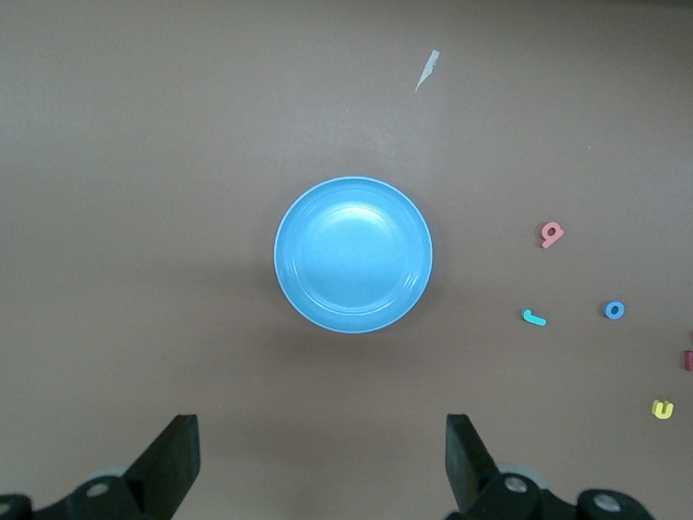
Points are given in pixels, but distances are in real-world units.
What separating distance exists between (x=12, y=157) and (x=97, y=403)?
1.112ft

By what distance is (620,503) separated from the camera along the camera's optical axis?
0.093m

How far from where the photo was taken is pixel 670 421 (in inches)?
23.09

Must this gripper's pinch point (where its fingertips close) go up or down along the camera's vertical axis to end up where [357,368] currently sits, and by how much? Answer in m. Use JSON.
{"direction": "down", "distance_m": 0.079}

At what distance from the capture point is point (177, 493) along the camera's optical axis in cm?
13.0

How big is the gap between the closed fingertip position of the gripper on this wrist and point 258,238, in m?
0.405

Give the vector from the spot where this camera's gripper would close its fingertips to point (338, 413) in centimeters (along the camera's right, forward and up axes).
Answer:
(-0.6, 41.5, -14.3)

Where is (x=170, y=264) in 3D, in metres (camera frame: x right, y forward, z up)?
(-0.234, 0.546, 0.000)

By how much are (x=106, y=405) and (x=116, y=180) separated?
30.7cm

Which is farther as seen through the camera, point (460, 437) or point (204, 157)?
point (204, 157)

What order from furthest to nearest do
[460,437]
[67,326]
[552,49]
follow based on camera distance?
[67,326] → [552,49] → [460,437]

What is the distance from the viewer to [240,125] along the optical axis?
520 millimetres

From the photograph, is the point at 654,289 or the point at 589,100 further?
the point at 654,289

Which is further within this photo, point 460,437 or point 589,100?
point 589,100

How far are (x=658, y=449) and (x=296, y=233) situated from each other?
59.4cm

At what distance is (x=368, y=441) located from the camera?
58.5cm

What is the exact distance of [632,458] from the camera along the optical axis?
0.594 metres

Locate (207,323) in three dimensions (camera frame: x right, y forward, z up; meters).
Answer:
(-0.190, 0.558, -0.078)

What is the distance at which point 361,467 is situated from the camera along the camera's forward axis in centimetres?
59.1

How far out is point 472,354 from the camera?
56.8cm

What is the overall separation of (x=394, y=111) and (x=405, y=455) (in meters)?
0.466

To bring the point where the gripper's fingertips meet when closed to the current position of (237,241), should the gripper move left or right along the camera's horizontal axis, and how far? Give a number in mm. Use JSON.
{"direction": "left", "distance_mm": 135}

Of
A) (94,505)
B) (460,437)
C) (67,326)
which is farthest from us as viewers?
(67,326)

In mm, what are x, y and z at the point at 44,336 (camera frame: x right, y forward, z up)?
(-410, 559, -96)

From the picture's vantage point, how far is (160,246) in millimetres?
542

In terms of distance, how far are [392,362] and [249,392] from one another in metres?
0.200

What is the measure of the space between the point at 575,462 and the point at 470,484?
1.958 feet
